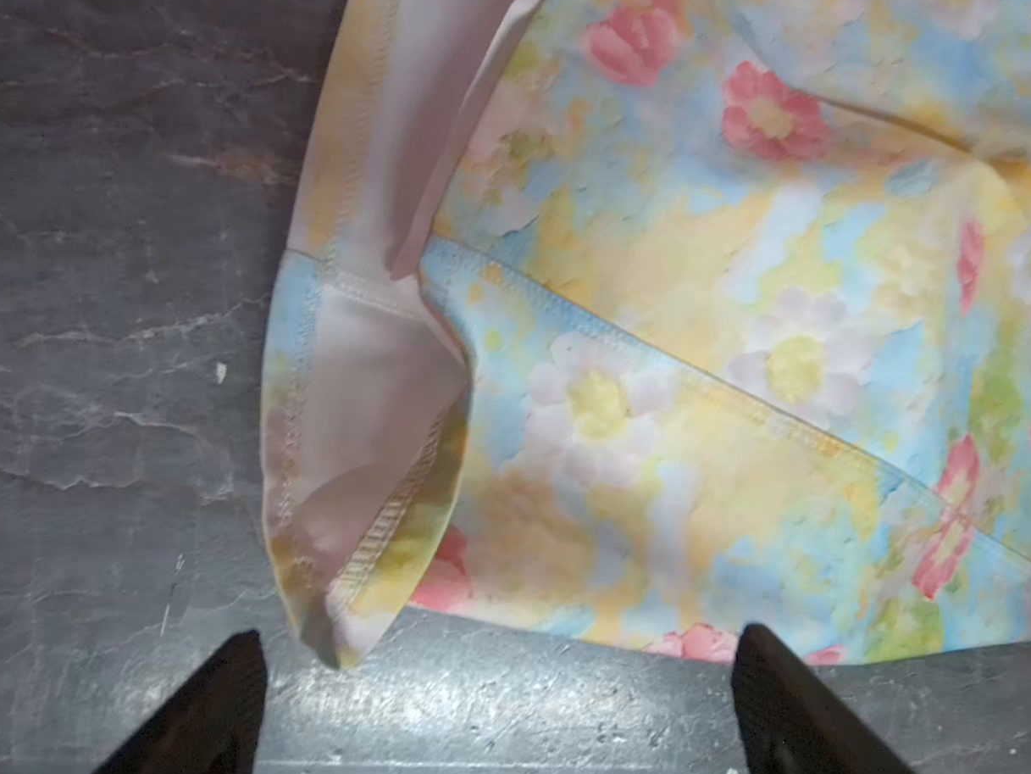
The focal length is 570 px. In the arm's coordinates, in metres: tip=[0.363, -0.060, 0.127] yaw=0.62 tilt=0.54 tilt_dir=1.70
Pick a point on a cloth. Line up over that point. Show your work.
Cloth: pixel (751, 319)
Going straight down, the gripper lands at: (436, 533)
Offset right in the picture ≈ 0.108 m
Offset up in the picture ≈ 0.055 m
Picture right, in the arm's axes = (cos(yaw), sin(yaw)) = (cos(0.62), sin(0.62)) = (0.814, 0.581)
Picture up, in the arm's axes = (-sin(yaw), cos(yaw)) = (-0.581, 0.814)
Move = offset right × picture right + offset up × picture up = 0.108 × (0.814, 0.581) + 0.055 × (-0.581, 0.814) = (0.056, 0.108) m
Goal = tip + move = (0.363, -0.060) + (0.056, 0.108) = (0.419, 0.048) m
Length of the move = √(0.056² + 0.108²) = 0.122 m
Lined up already (within 0.02 m)? 0.122 ≥ 0.02, so no
